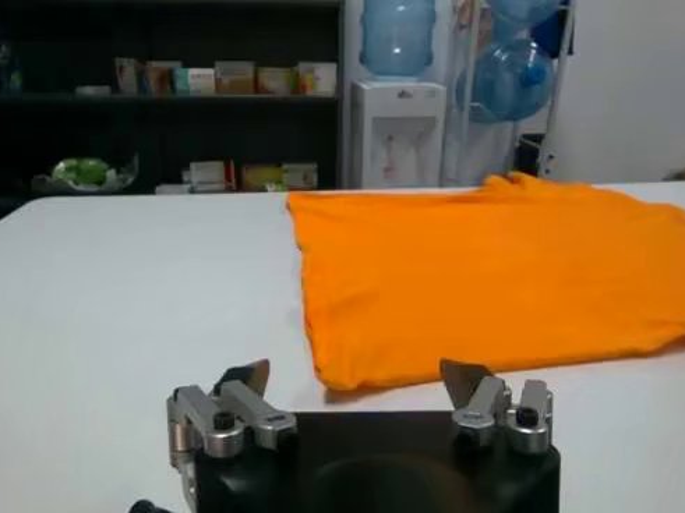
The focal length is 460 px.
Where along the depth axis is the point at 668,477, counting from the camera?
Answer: about 0.255 m
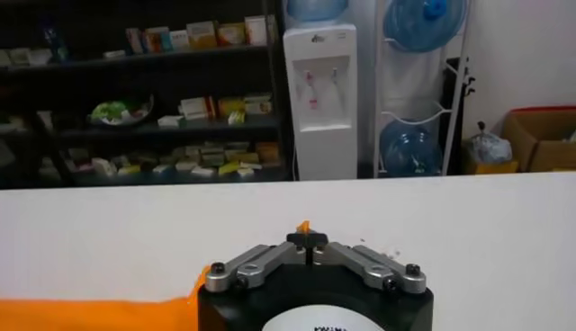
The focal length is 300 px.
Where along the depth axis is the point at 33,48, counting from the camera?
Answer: about 1.740 m
